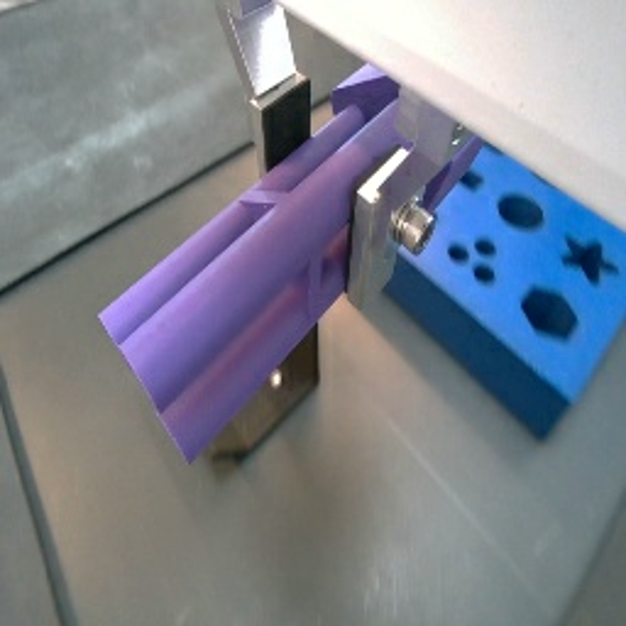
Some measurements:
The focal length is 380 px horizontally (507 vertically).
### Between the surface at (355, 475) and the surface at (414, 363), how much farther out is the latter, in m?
0.049 meters.

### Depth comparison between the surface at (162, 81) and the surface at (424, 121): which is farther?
The surface at (162, 81).

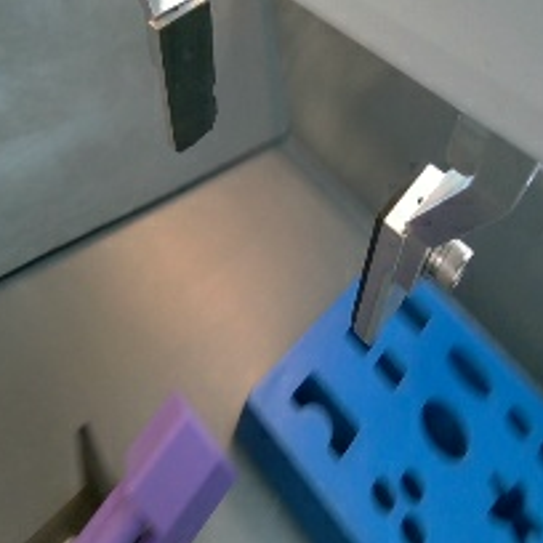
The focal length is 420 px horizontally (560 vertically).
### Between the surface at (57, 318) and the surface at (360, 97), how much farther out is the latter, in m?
0.181 meters.

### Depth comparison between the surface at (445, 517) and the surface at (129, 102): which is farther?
The surface at (129, 102).

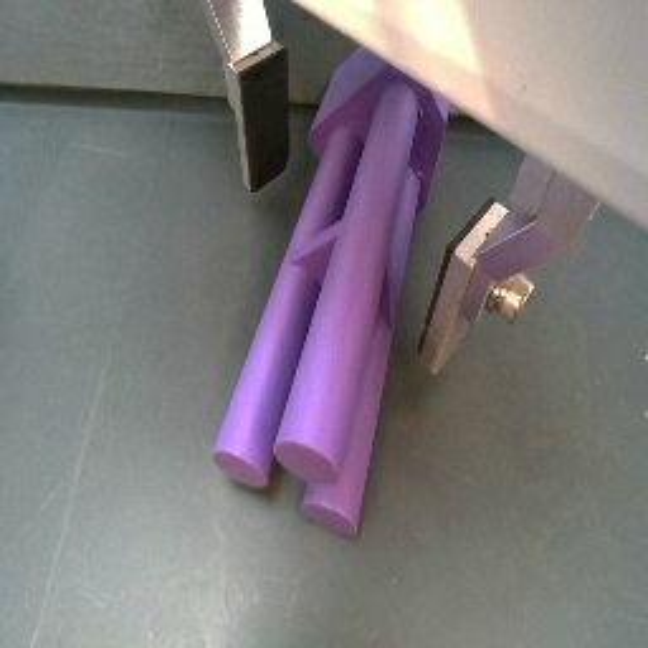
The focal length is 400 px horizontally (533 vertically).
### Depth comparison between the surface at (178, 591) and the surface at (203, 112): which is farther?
The surface at (203, 112).

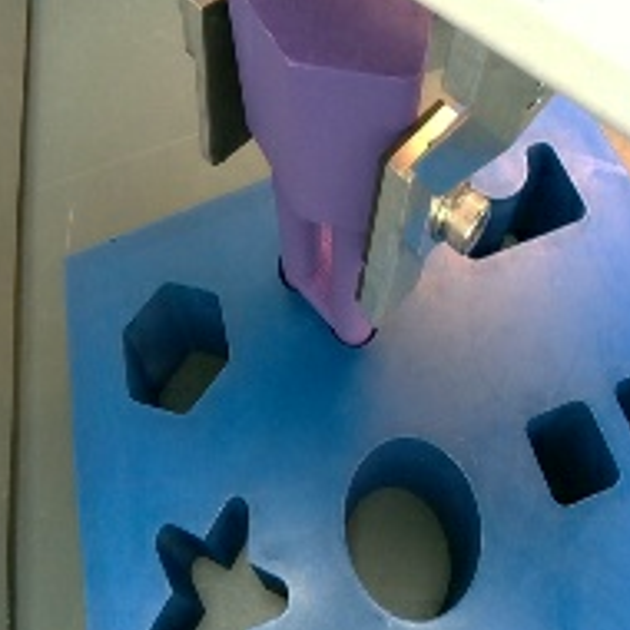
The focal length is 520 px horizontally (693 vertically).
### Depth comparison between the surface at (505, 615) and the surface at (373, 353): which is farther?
The surface at (373, 353).

